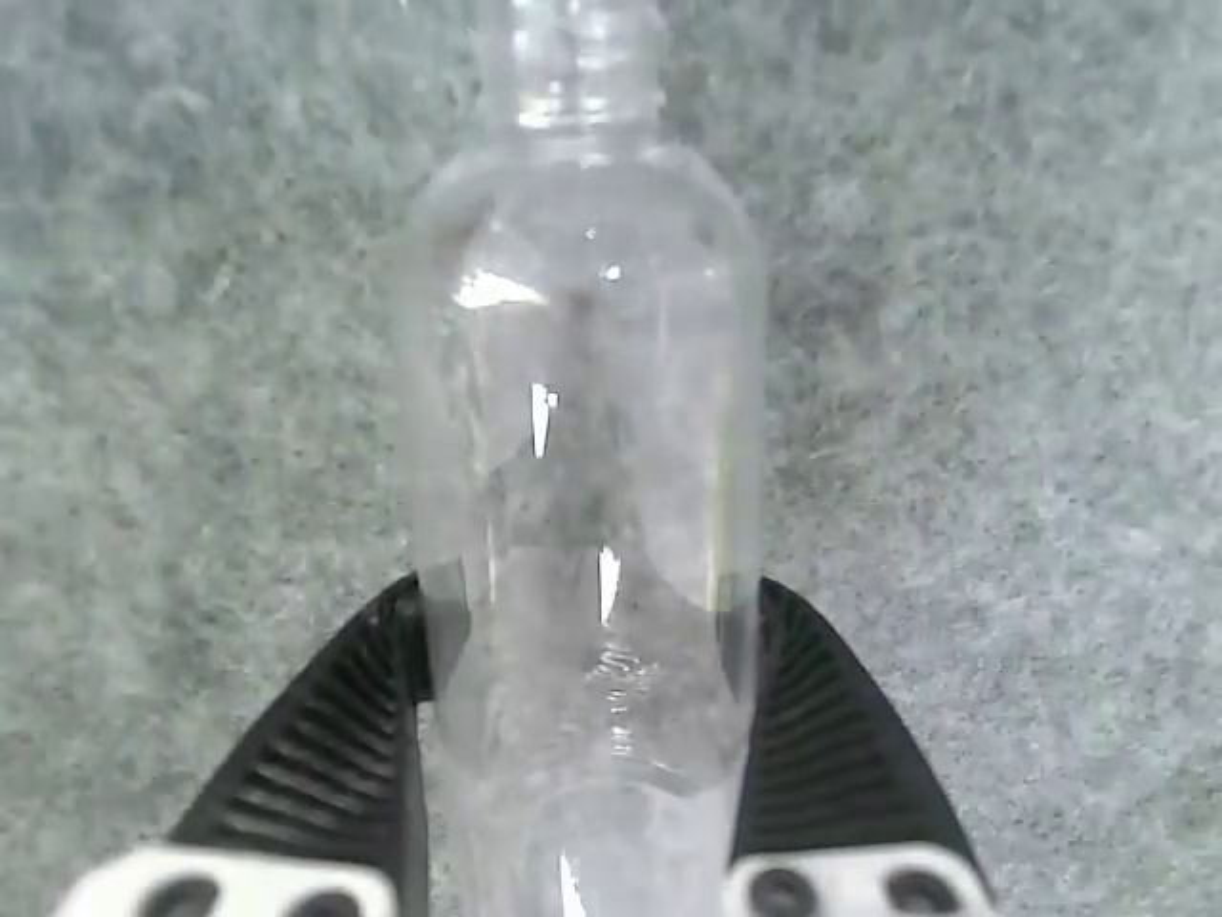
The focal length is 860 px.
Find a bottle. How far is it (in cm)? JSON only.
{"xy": [583, 287], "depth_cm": 11.5}
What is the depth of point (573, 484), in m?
0.12
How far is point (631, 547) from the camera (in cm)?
12.4
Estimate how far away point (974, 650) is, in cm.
15.1
